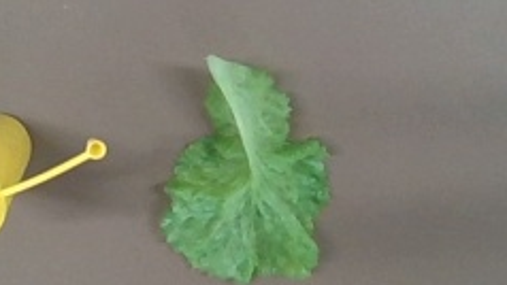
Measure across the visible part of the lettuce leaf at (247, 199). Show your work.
Physical size: about 13.9 cm
Edge pixels: (226, 279), (277, 88)
Size in the image = sqrt((277 - 226)^2 + (279 - 88)^2) = 198 px
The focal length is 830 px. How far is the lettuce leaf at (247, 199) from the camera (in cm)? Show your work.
Distance from the camera = focal length * physical size / size in the image = 830 * 13.9 / 198 = 58.3 cm
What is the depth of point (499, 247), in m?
0.596
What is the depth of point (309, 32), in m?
0.552
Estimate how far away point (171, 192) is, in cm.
55.9
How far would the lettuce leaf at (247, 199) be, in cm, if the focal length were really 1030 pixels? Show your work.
Distance from the camera = focal length * physical size / size in the image = 1030 * 13.9 / 198 = 72.3 cm
